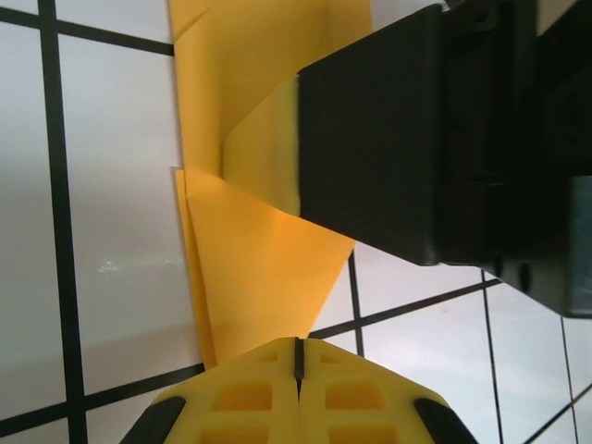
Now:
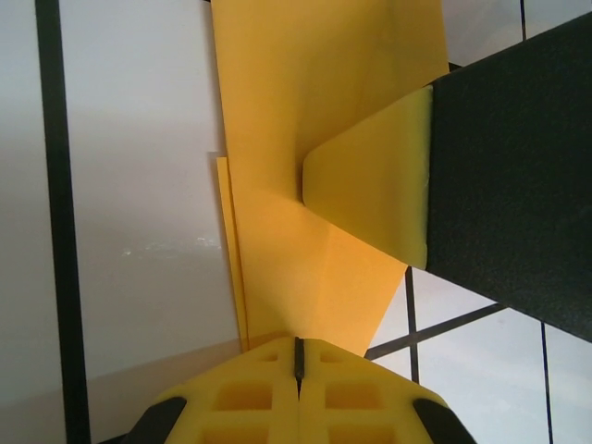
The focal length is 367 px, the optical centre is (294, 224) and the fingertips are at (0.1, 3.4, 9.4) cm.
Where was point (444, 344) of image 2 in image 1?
[388, 331]
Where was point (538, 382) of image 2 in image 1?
[485, 373]
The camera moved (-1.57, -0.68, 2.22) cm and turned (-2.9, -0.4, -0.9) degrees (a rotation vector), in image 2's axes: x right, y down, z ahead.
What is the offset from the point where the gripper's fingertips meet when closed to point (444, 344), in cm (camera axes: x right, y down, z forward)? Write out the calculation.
Match in image 1: (388, 331)
Lens distortion: small
Corrected for the turn = (388, 331) rotated by (2.9, 0.4, 0.9) degrees = (388, 313)
Shift in x = 388 - 444 = -56 px
Pixels from centre = 388 - 294 = 94 px
Depth = (focal length × move right - pixels from centre × move ahead) / shift = (367 × (-1.57) - 94 × 2.22) / (-56) = (-576.19 - 208.68) / (-56) = -784.87 / (-56) = 14.0 cm
Right of the camera = (x - centre x) × depth / focal length = (444 - 294) × 14.0 / 367 = 5.7 cm
Down from the camera = (y - centre y) × depth / focal length = (344 - 224) × 14.0 / 367 = 4.6 cm
From the fingertips = (right, down, depth) - fingertips = (5.7, 4.6, 14.0) - (0.1, 3.4, 9.4) = (5.6, 1.2, 4.6) cm
Is that point where the fingertips would close? no
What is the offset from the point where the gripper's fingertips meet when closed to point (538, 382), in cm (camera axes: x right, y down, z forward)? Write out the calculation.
Match in image 1: (485, 373)
Lens distortion: small
Corrected for the turn = (485, 373) rotated by (2.9, 0.4, 0.9) degrees = (482, 355)
Shift in x = 482 - 538 = -56 px
Pixels from centre = 482 - 294 = 188 px
Depth = (focal length × move right - pixels from centre × move ahead) / shift = (367 × (-1.57) - 188 × 2.22) / (-56) = (-576.19 - 417.36) / (-56) = -993.55 / (-56) = 17.7 cm
Right of the camera ≈ 12.0 cm
Down from the camera ≈ 7.7 cm
From the fingertips = (right, down, depth) - fingertips = (12.0, 7.7, 17.7) - (0.1, 3.4, 9.4) = (11.9, 4.3, 8.3) cm
Is that point where the fingertips would close? no
